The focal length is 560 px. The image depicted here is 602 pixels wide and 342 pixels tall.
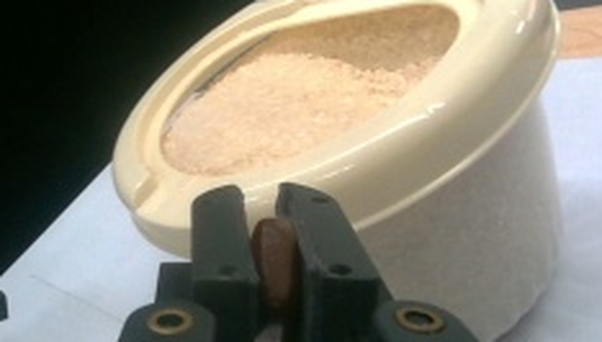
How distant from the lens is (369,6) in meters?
0.28

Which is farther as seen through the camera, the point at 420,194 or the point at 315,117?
the point at 315,117

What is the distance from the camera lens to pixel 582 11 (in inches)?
19.76

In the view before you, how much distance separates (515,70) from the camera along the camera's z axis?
0.644ft

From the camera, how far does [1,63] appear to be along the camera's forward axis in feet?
3.68

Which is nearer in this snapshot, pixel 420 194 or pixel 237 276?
pixel 237 276

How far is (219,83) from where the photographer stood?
30.1 centimetres

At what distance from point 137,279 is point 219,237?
37.8 cm

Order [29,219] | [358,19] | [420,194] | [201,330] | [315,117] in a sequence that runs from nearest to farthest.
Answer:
1. [201,330]
2. [420,194]
3. [315,117]
4. [358,19]
5. [29,219]

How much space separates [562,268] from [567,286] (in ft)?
0.04

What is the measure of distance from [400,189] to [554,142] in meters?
0.22

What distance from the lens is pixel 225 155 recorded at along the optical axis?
0.22 m

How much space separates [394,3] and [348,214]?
0.13m

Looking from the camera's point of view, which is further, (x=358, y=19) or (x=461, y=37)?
(x=358, y=19)

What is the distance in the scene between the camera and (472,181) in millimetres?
207

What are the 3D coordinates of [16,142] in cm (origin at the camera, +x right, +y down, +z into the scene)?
(-63.0, -6.5, 116.1)

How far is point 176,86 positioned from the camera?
0.30 meters

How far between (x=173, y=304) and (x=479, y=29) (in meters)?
0.17

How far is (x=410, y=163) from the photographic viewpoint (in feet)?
0.60

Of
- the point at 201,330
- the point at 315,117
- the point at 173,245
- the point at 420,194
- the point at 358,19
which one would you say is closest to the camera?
the point at 201,330

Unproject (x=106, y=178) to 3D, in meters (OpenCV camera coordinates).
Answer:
(-0.217, 0.008, 0.601)

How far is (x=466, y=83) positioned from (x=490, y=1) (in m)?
0.05

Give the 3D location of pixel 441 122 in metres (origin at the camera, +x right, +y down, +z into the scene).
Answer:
(0.042, -0.015, 0.184)
